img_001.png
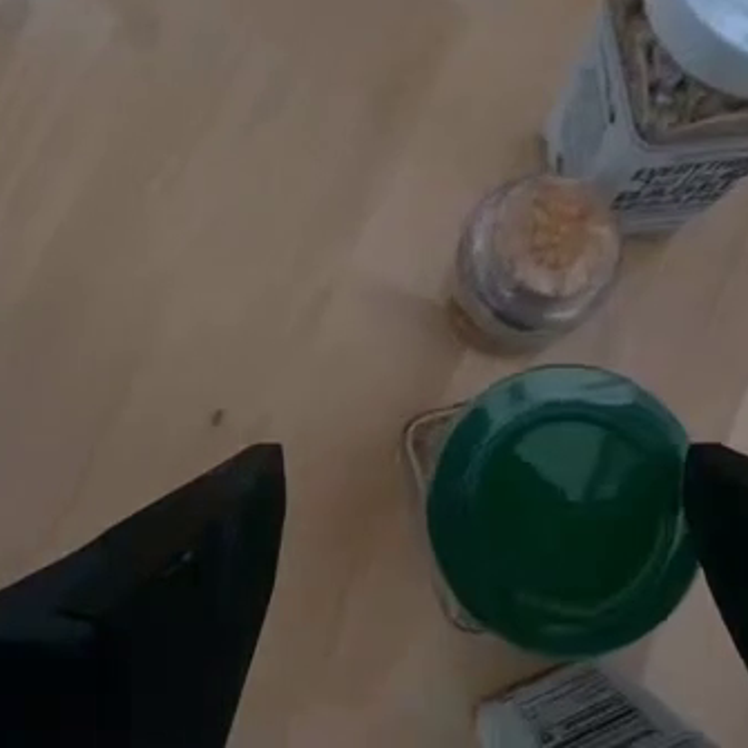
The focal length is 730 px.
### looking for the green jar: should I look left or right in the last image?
Right

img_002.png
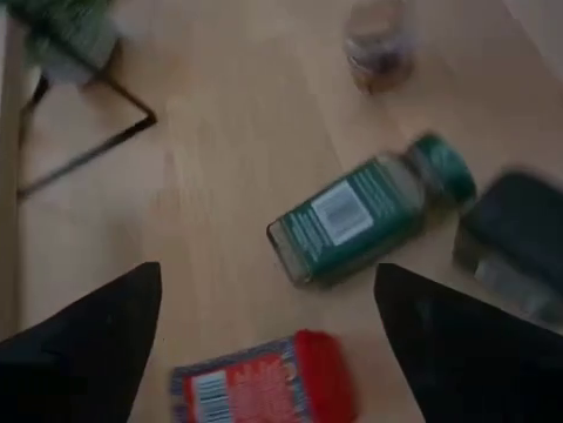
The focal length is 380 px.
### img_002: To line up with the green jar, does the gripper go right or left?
Right

